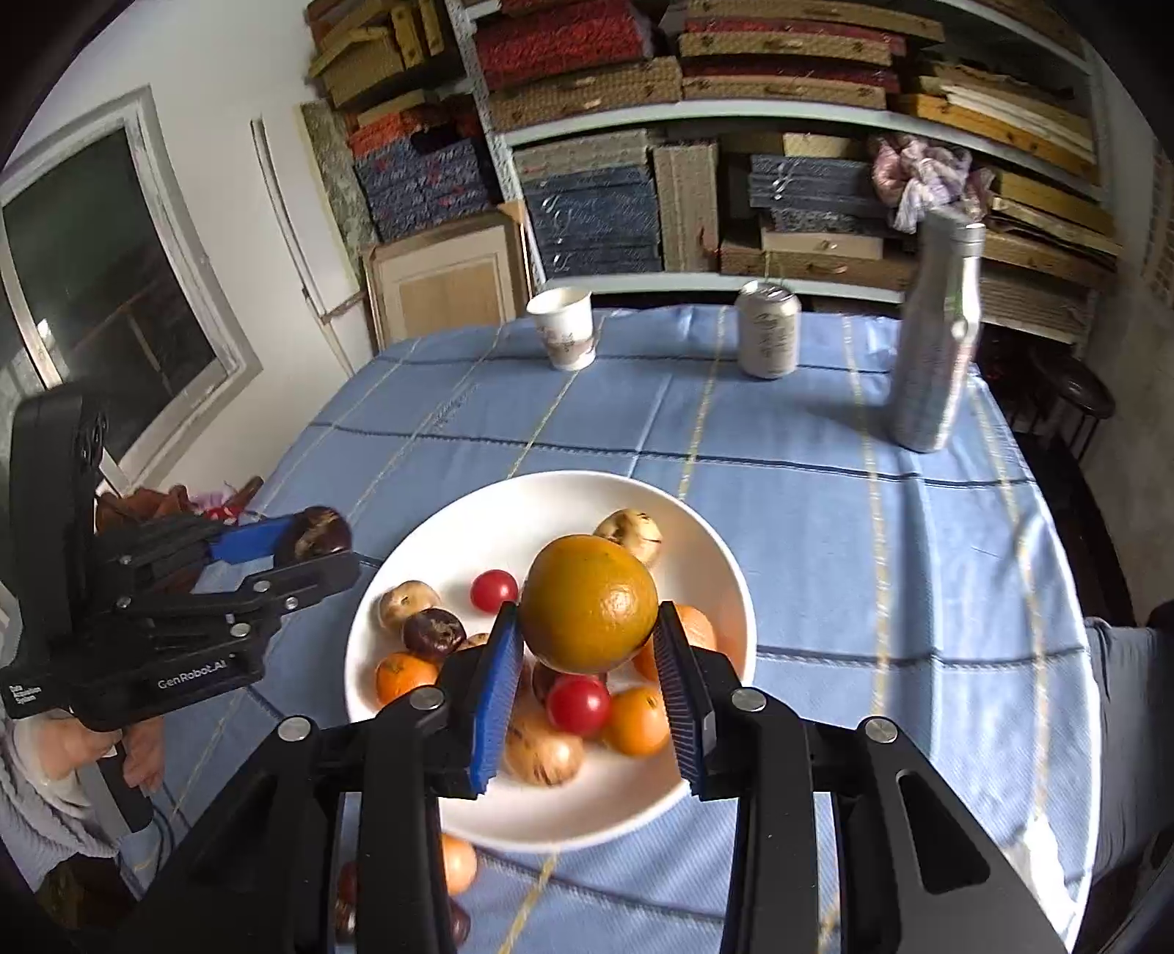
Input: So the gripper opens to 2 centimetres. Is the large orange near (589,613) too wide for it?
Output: Yep.
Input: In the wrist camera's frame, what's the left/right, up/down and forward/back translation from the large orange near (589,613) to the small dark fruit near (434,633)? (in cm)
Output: left: 9.2, then down: 5.2, then forward: 14.3
